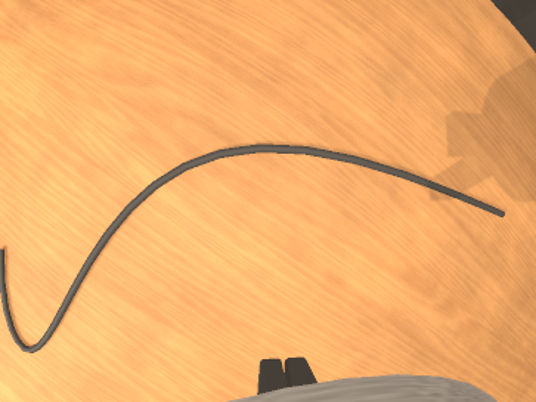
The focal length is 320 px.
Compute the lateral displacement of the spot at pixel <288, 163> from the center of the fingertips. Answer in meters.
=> right 0.014 meters
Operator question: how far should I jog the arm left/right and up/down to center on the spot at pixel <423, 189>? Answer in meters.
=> right 0.106 meters, up 0.055 meters
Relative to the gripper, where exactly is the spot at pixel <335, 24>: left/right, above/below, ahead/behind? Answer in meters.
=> right 0.047 meters, up 0.163 meters, forward 0.105 meters
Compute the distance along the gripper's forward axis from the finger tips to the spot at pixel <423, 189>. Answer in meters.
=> 0.107 meters
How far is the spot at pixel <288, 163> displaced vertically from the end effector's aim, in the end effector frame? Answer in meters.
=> up 0.069 meters
